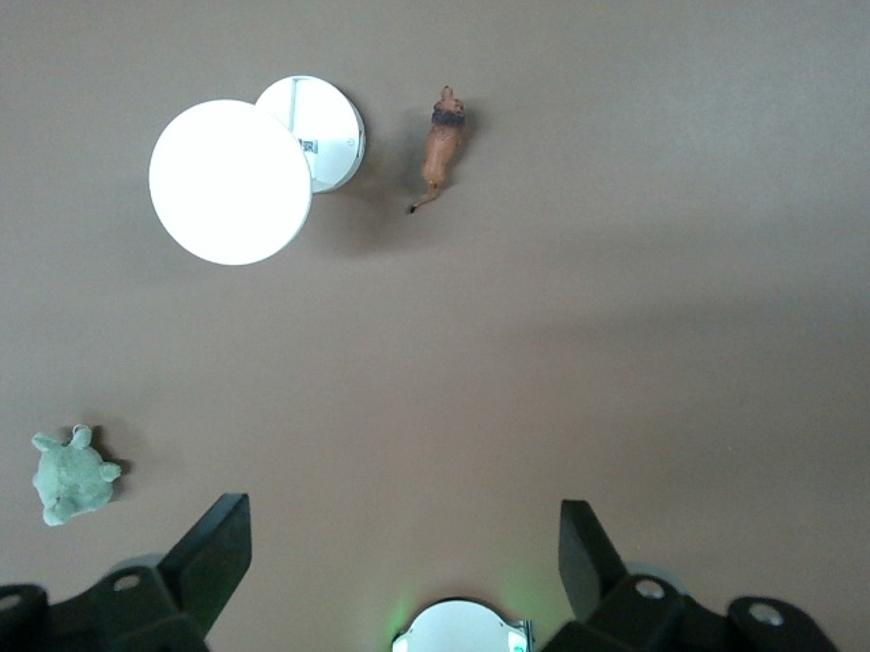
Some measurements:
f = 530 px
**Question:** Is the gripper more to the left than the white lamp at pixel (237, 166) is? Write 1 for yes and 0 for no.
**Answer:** 0

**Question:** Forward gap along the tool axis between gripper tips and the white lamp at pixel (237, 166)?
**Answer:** 22.9 cm

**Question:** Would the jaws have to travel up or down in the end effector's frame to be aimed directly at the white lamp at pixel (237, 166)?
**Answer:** up

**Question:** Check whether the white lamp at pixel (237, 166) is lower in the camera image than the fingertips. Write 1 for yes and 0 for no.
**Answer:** 0

